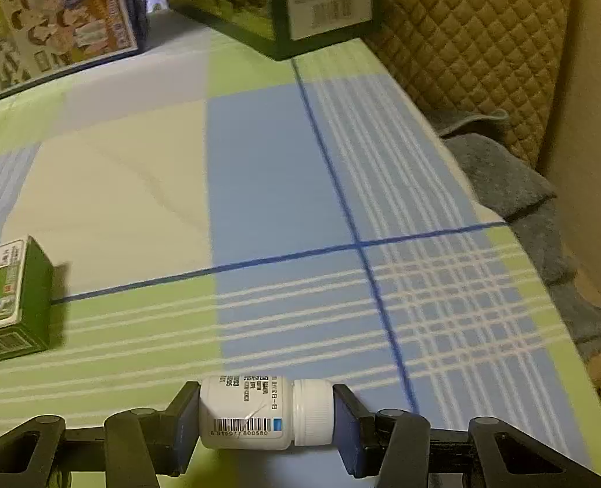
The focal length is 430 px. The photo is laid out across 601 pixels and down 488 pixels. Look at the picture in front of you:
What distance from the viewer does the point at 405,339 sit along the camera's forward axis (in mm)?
188

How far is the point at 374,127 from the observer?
0.293m

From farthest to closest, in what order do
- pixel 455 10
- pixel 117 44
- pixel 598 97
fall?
1. pixel 598 97
2. pixel 455 10
3. pixel 117 44

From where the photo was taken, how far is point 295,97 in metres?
0.322

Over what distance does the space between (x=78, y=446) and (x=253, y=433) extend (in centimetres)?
6.0

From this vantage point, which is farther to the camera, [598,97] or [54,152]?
[598,97]

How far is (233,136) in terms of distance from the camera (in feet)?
0.959

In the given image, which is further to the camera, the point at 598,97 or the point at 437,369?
the point at 598,97

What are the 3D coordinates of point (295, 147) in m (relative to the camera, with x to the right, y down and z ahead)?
(-0.003, -0.063, 0.280)

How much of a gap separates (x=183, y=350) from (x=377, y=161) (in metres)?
0.164

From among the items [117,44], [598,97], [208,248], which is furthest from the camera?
[598,97]

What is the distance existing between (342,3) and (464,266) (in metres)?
0.275

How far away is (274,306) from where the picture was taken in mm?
203

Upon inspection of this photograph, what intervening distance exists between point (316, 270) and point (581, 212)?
70.8 cm

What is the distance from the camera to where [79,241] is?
237 mm

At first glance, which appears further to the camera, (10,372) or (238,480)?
(10,372)

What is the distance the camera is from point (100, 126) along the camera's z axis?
0.317m

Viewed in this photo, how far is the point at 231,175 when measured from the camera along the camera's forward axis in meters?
0.266

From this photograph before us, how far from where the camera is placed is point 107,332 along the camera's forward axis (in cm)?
19.6

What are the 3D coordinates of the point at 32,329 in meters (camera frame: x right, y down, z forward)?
(-0.129, 0.039, 0.179)

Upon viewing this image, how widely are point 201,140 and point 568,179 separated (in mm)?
717

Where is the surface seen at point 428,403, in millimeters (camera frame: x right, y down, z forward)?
(54, 65, 167)

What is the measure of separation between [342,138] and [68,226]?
0.609 ft
